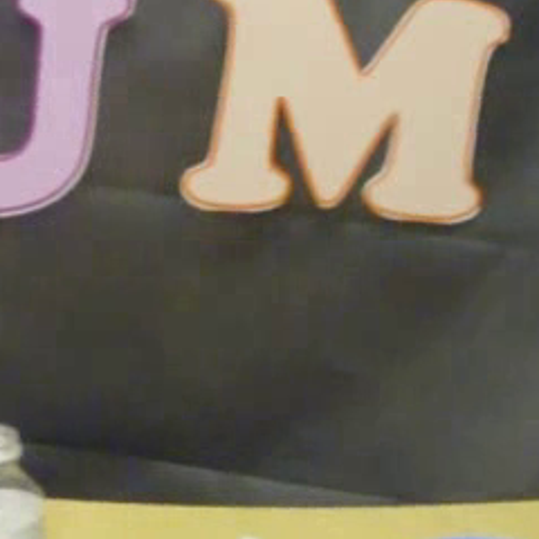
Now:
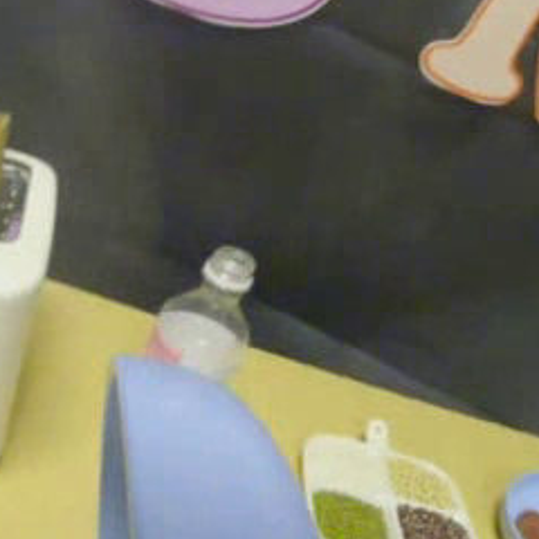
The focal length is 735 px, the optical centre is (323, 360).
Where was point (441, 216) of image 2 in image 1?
[268, 324]
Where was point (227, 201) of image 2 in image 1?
[64, 372]
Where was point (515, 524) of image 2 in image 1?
out of view
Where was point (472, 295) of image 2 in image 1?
[333, 387]
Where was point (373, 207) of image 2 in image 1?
[202, 335]
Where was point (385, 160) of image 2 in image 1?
[193, 288]
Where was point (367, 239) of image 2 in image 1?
[209, 365]
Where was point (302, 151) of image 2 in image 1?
[115, 303]
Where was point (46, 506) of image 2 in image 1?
out of view
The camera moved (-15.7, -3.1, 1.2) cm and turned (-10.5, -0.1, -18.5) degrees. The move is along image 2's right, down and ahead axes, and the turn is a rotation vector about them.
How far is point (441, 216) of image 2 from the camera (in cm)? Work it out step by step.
Match in image 1: (268, 324)
Lens distortion: too large to triangulate
Depth ≈ 83.8 cm
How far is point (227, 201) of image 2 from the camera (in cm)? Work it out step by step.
Match in image 1: (64, 372)
Lens distortion: too large to triangulate
Depth ≈ 81.6 cm
